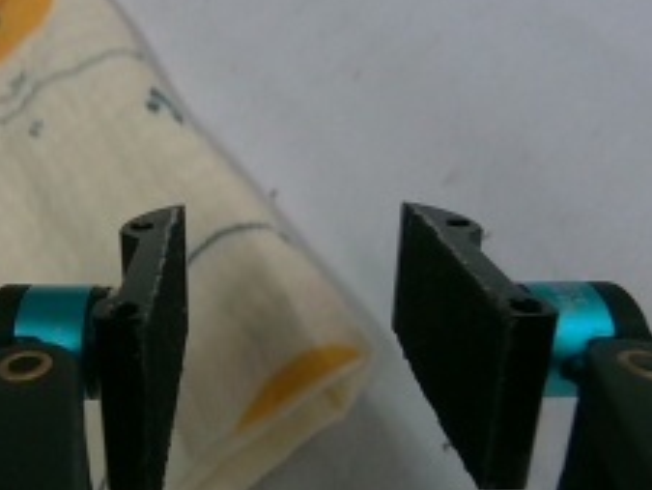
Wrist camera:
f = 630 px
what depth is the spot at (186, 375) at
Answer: 10.9 cm
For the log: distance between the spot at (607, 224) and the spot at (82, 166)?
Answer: 10.6 cm
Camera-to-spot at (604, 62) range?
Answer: 14.3 cm
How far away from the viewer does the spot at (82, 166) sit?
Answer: 13.1 cm
